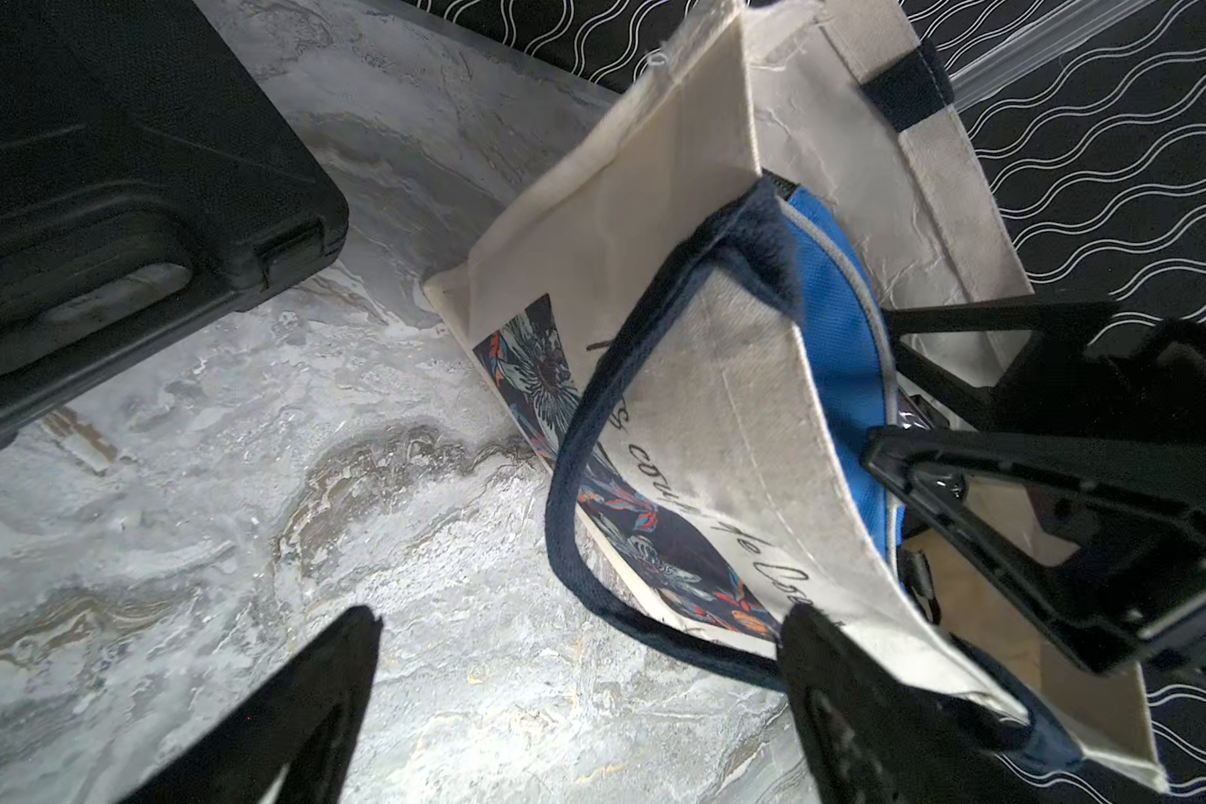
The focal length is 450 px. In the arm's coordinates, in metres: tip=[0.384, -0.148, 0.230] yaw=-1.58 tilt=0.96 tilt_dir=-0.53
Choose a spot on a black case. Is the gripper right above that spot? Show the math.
Black case: at (126, 155)
Spot straight below the gripper: (372, 580)
Offset right in the image ≈ -0.131 m
Offset up in the image ≈ 0.162 m
Image right, in the arm's axes = (cos(yaw), sin(yaw)) = (cos(-1.58), sin(-1.58)) = (-0.009, -1.000)
Image up, in the arm's axes = (-sin(yaw), cos(yaw)) = (1.000, -0.009)
Move = offset right × image right + offset up × image up = -0.131 × (-0.009, -1.000) + 0.162 × (1.000, -0.009) = (0.163, 0.130) m
Target = tip + move = (0.384, -0.148) + (0.163, 0.130) = (0.547, -0.018) m
Length of the move = √(0.163² + 0.130²) = 0.208 m
Lined up (within 0.02 m)? 0.208 ≥ 0.02, so no
